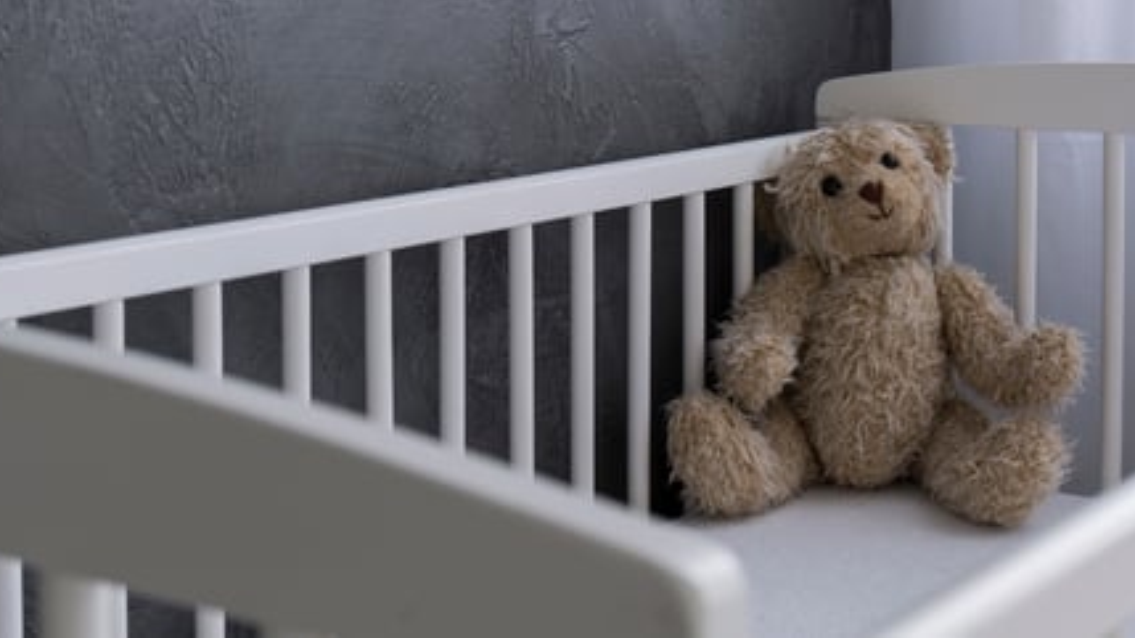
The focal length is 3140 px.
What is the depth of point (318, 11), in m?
2.293
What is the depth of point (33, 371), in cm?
143.5
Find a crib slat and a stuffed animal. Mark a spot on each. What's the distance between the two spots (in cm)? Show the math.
Crib slat: at (1112, 313), depth ≈ 258.9 cm
Stuffed animal: at (874, 353), depth ≈ 251.0 cm
Difference across the image ≈ 20.5 cm
Depth difference = 258.9 - 251.0 = 7.9 cm
Straight-line distance = √(difference across the image² + depth difference²) = √(20.5² + 7.9²) = 22.0 cm
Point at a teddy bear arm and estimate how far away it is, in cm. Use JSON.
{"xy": [765, 334], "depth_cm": 249.8}
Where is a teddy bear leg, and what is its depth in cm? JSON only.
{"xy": [993, 464], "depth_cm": 245.4}
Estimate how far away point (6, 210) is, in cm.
208.7
